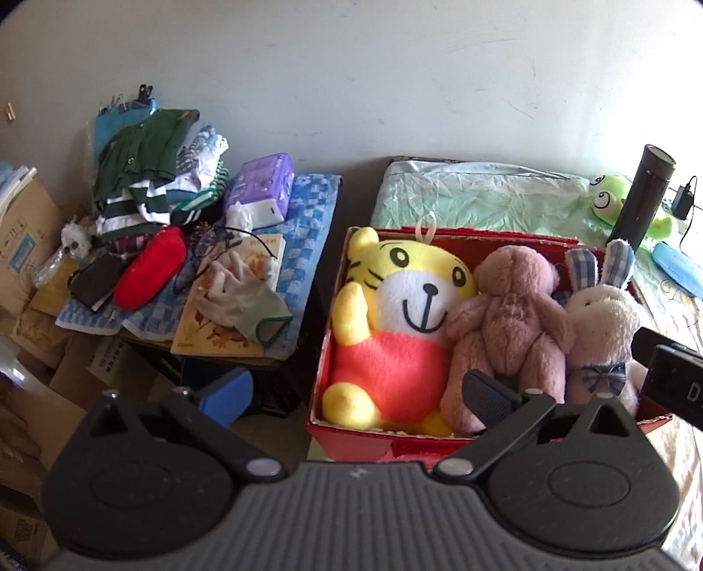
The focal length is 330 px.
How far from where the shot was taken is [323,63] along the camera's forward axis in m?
0.522

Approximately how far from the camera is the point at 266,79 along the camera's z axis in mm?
556

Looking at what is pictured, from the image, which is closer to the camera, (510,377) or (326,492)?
(326,492)

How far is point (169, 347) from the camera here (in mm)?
416

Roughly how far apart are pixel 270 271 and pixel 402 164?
0.367m

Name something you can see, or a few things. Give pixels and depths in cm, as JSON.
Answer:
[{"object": "low table", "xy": [303, 245], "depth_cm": 50.6}, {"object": "tissue pack", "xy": [263, 185], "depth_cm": 52.1}, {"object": "yellow tiger plush", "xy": [395, 307], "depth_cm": 23.9}, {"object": "red case", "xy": [151, 268], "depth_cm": 44.0}, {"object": "green frog plush", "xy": [613, 200], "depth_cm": 43.5}, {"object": "white rabbit", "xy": [602, 320], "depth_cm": 18.8}]

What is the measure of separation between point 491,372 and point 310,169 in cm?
64.9

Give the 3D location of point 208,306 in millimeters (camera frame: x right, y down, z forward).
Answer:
(-212, 21, 415)

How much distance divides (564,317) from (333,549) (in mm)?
225

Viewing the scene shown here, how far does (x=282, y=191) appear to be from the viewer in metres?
0.540

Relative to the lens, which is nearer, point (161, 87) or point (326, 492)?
point (326, 492)

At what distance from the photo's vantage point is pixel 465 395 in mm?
127

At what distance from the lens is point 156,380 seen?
44.24 inches

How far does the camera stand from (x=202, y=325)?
0.413 meters

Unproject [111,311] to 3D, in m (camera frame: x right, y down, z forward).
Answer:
(-0.449, 0.035, 0.456)

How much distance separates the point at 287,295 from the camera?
1.469 feet

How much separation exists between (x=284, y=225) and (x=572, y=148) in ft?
2.028
